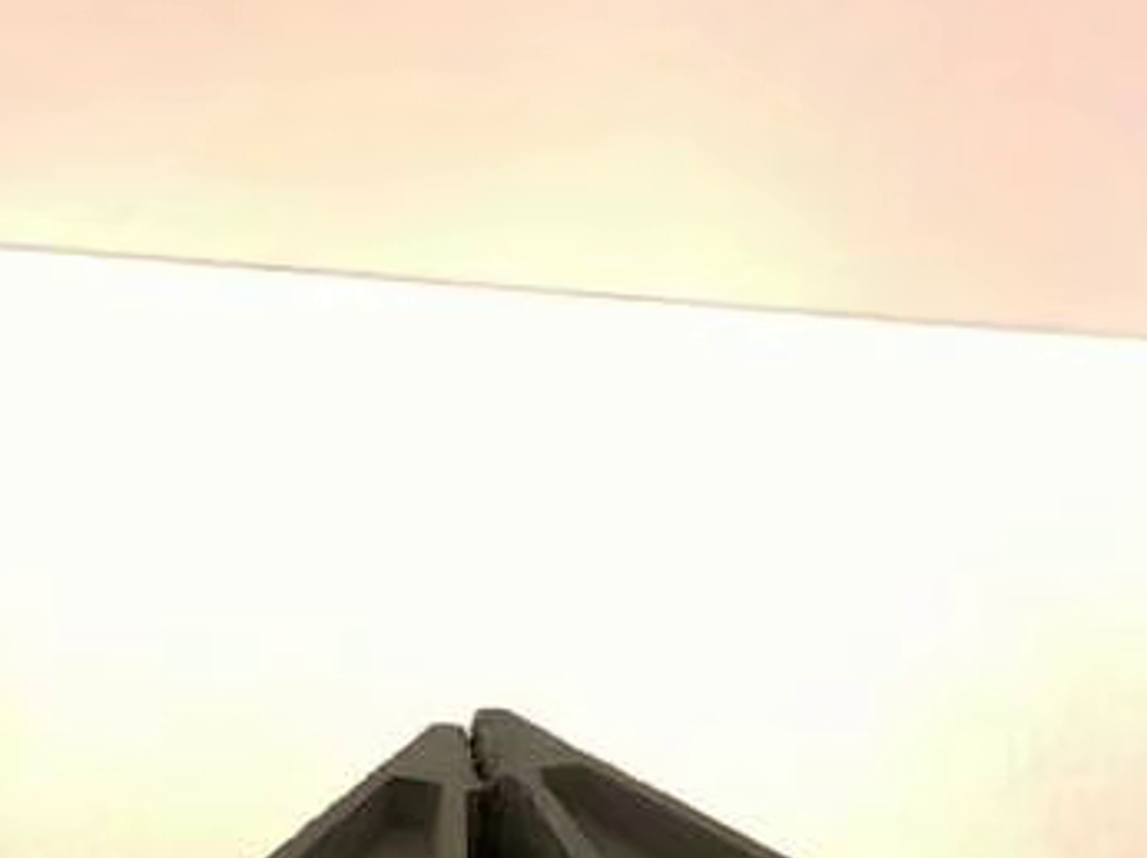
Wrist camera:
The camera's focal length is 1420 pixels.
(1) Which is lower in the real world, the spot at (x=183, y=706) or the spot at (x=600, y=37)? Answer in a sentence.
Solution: The spot at (x=183, y=706) is lower.
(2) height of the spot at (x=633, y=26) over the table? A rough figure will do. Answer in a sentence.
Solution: Its height is 15 cm.
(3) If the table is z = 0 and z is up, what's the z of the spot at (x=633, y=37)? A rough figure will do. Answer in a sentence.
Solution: Its height is 15 cm.
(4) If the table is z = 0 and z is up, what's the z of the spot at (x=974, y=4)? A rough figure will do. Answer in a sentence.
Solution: Its height is 17 cm.
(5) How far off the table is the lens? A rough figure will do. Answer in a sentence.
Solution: The camera is at 46 cm.
